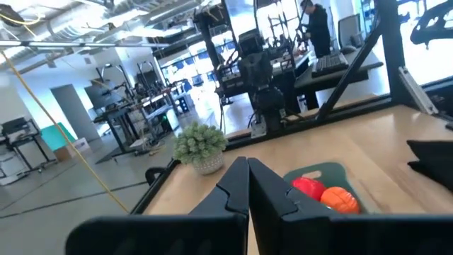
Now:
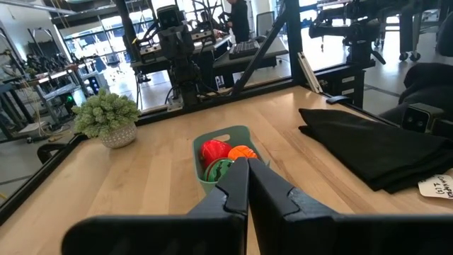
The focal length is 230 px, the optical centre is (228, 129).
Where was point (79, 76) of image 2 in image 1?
[172, 97]
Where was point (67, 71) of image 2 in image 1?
[163, 95]
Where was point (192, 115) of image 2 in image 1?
[276, 140]
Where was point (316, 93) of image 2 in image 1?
[429, 115]
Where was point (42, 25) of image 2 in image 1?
[146, 59]
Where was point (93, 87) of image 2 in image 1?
[182, 106]
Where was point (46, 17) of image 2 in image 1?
[149, 52]
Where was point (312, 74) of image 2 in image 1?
[420, 91]
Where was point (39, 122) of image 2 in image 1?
[143, 138]
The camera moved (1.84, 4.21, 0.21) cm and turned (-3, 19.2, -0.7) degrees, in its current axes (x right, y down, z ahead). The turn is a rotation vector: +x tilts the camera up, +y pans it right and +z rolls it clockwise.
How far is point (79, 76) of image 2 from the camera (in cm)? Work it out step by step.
Same point in image 1: (172, 97)
Lens distortion: small
With the camera's turn undone = (172, 97) rotated by (3, -19.2, 0.7) degrees = (79, 77)
Disparity in y = 77 - 76 = 1 px, too small to triangulate
Depth by eye ≈ 400.9 cm
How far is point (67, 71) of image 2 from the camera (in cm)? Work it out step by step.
Same point in image 1: (163, 95)
Lens distortion: small
With the camera's turn undone = (163, 95) rotated by (3, -19.2, 0.7) degrees = (66, 74)
Disparity in y = 74 - 71 = 3 px, too small to triangulate
Depth by eye ≈ 388.4 cm
